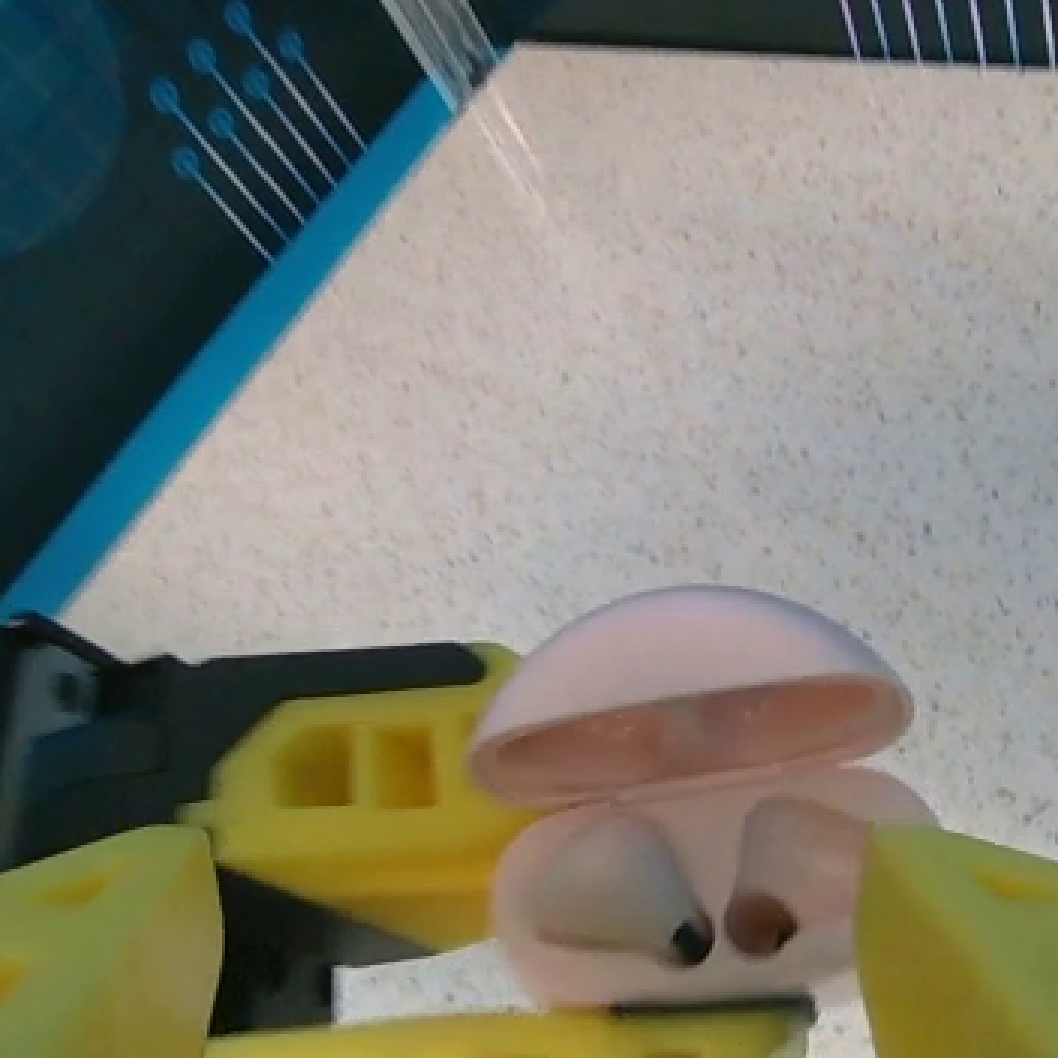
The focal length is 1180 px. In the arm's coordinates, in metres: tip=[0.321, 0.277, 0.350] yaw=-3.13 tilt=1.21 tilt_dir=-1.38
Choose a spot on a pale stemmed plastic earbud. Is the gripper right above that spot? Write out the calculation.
Pale stemmed plastic earbud: at (611, 894)
Going straight down, the gripper lands at: (679, 1000)
Error right in the image: about -0.006 m
Error up in the image: about 0.011 m
Image right, in the arm's axes = (cos(yaw), sin(yaw)) = (cos(-3.13), sin(-3.13)) = (-1.000, -0.012)
Image up, in the arm's axes = (-sin(yaw), cos(yaw)) = (0.012, -1.000)
Move = error right * image right + error up * image up = -0.006 * (-1.000, -0.012) + 0.011 * (0.012, -1.000) = (0.006, -0.011) m
New position = tip + move = (0.321, 0.277) + (0.006, -0.011) = (0.327, 0.266) m
Distance to move = sqrt(0.006^2 + (-0.011)^2) = 0.013 m
Lined up (within 0.02 m)? 0.013 < 0.02, so yes
